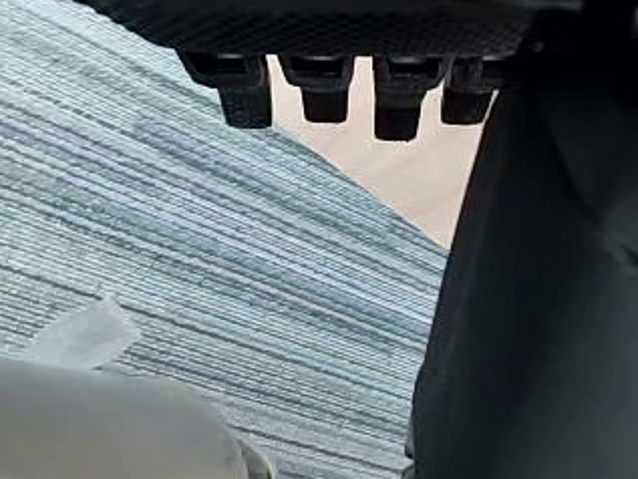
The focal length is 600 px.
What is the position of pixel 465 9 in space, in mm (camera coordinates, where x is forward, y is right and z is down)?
(54, 14, -21)

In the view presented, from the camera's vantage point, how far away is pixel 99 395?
11.4 cm

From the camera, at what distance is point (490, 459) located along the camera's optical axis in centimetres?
5.6

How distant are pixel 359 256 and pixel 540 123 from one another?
518mm

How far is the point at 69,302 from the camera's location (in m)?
0.459

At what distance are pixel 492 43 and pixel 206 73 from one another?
0.067m

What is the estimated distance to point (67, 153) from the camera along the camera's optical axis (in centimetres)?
48.2

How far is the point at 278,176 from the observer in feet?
1.805

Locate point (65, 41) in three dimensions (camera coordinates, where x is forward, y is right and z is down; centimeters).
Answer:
(50.0, -20.2, -15.9)

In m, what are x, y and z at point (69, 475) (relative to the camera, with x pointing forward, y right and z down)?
(0.102, -0.040, 0.038)

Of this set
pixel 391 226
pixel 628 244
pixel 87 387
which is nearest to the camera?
pixel 628 244

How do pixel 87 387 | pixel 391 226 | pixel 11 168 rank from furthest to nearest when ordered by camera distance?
pixel 391 226 > pixel 11 168 > pixel 87 387

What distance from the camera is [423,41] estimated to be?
0.209ft

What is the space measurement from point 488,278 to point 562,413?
0.044ft

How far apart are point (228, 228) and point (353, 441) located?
21.4 centimetres

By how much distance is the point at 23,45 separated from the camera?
1.595 feet

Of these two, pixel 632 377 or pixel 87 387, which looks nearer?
pixel 632 377

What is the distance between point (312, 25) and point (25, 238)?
0.446 metres

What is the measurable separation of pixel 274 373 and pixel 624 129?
1.587 ft

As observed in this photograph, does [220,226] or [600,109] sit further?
[220,226]

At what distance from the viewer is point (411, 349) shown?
22.27 inches

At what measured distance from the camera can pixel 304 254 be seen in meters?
0.544

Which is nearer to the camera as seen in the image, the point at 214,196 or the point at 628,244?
the point at 628,244
